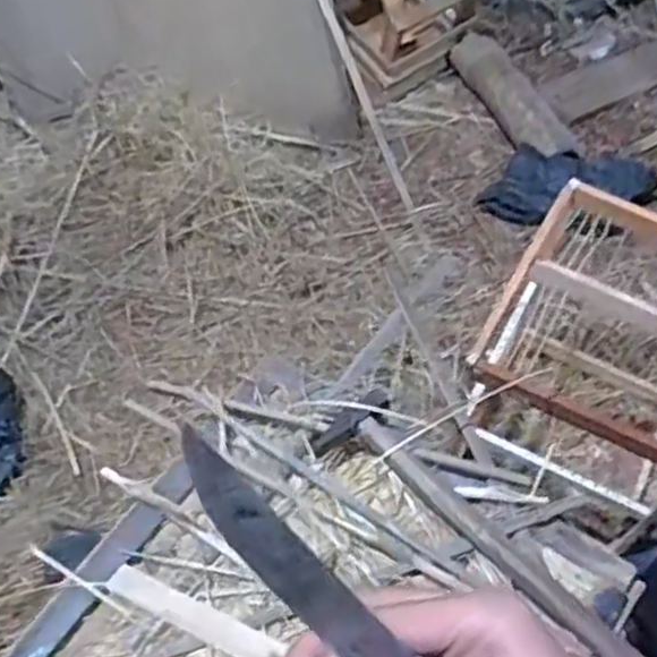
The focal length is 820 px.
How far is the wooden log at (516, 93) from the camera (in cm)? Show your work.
Opposite edges: (465, 35), (560, 152)
Physical span ~ 25.1 cm
Span in the image = sqrt((560 - 465)**2 + (152 - 35)**2) = 151 px
Depth = focal length * physical span / span in the image = 820 * 25.1 / 151 = 136.3 cm
